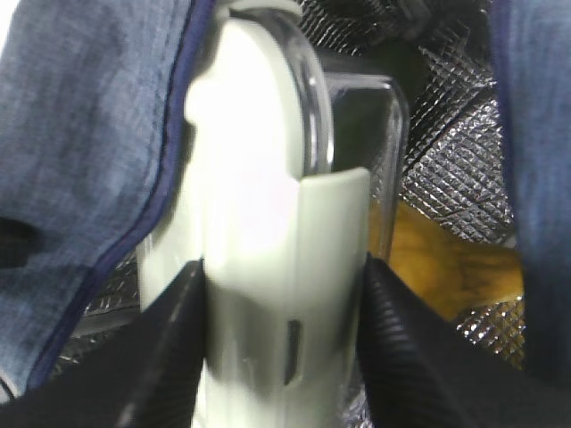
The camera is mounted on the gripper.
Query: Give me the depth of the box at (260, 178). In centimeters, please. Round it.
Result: Looks like 9 centimeters.
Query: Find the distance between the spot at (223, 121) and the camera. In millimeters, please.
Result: Close to 95 millimeters.
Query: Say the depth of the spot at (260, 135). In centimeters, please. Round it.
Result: The spot at (260, 135) sits about 9 centimeters away.
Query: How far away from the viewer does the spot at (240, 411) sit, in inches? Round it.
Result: Estimated at 4 inches.
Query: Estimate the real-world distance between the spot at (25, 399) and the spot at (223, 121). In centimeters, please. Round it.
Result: Roughly 6 centimeters.
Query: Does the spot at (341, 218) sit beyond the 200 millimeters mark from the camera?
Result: Nope.
